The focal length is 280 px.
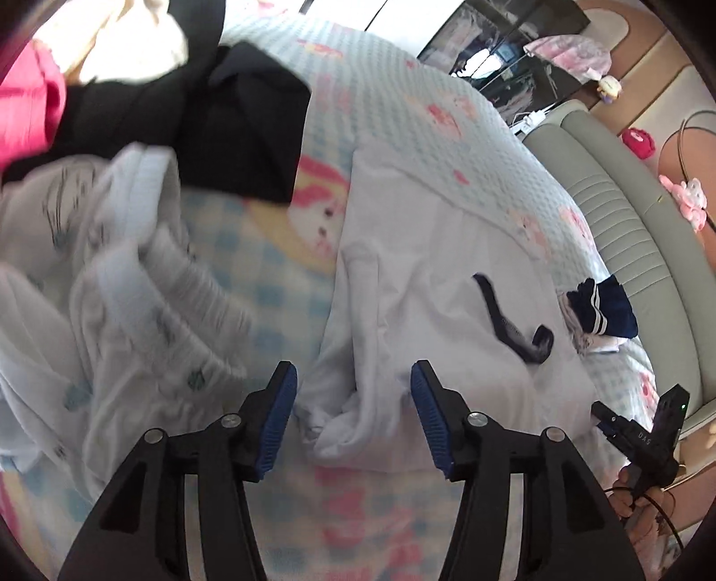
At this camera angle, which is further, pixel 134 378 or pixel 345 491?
pixel 345 491

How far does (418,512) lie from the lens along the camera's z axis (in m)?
0.12

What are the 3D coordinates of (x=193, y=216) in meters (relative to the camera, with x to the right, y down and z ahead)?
(-0.099, -0.050, 0.148)

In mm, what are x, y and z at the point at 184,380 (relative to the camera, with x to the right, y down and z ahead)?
(-59, 29, 81)

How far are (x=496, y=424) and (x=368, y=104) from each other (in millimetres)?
491

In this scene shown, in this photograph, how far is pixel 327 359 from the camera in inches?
5.42

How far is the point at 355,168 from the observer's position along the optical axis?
261 mm

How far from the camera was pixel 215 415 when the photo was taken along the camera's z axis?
0.09 meters

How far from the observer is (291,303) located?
154mm

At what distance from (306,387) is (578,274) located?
686 mm

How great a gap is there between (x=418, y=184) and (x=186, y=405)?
12.47 inches

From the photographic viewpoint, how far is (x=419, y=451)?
0.432 feet

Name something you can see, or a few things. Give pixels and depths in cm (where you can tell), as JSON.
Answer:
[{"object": "dark navy ribbon", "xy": [501, 326], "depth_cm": 20.0}, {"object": "white patterned garment", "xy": [112, 277]}, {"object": "padded grey headboard", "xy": [627, 214]}, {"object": "blue checked bedcover", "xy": [278, 268], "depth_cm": 16.2}]

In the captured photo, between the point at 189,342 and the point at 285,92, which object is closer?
the point at 189,342

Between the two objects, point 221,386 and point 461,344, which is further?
point 461,344

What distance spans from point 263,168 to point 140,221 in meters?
0.11

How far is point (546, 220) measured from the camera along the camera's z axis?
0.55 m

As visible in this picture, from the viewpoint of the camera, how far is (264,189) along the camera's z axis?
0.579 feet
